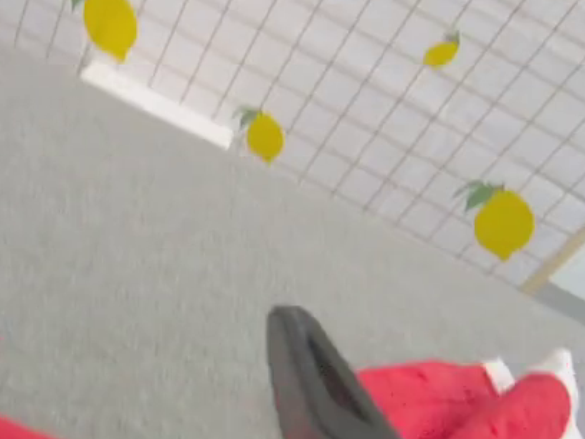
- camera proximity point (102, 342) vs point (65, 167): Point (102, 342)
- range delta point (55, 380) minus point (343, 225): -21.2cm
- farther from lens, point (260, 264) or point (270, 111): Point (270, 111)
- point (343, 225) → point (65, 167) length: 18.2cm
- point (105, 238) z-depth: 31.4cm
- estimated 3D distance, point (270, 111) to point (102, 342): 71.8cm
